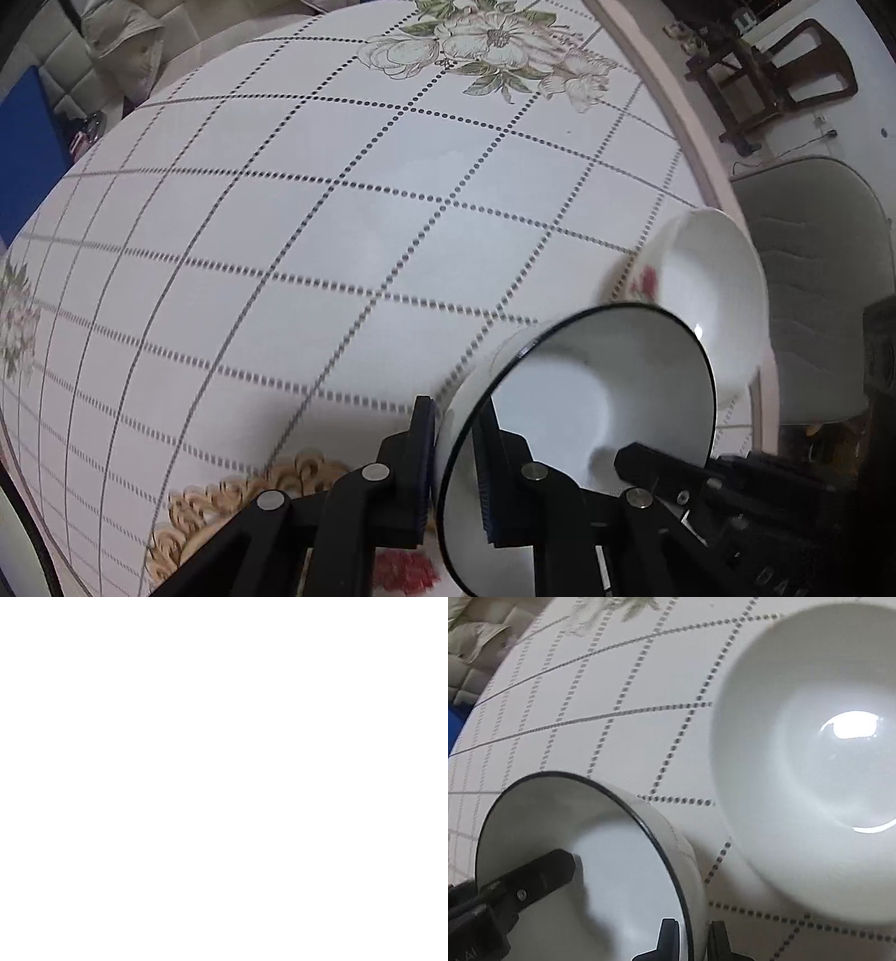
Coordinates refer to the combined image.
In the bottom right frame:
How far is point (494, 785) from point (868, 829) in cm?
33.5

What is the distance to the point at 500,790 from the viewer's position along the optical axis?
0.950 feet

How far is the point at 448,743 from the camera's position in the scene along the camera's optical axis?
815mm

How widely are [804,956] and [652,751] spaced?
5.82 inches

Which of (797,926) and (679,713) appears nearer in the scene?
(797,926)

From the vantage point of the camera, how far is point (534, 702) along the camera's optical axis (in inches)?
10.40

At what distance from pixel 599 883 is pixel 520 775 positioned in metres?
0.168

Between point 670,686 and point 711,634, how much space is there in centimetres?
4.2

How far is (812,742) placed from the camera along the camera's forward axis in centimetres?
14.3

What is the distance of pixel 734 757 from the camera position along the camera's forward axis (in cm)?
14.1

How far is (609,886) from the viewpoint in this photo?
0.496ft

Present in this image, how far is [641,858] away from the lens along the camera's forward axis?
0.491 ft

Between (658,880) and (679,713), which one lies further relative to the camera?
(679,713)

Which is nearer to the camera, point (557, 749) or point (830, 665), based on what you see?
point (830, 665)

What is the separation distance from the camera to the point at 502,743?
0.961 ft

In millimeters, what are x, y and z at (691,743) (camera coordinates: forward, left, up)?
(178, -11, 21)

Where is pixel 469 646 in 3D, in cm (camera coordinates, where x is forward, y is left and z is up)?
(67.3, 55.5, 40.4)

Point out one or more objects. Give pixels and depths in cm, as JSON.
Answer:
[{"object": "white bowl", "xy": [865, 759], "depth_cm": 12.9}]
